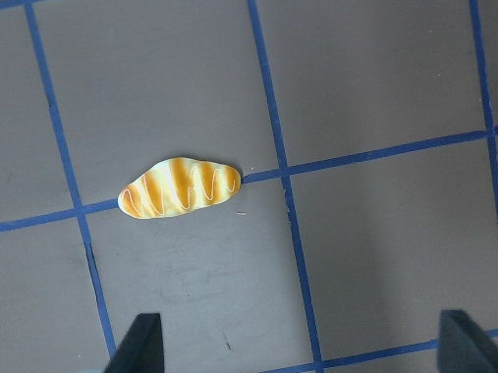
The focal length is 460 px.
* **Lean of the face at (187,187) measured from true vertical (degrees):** 83
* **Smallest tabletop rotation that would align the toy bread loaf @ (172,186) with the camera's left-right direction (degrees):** 16
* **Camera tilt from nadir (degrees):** 5
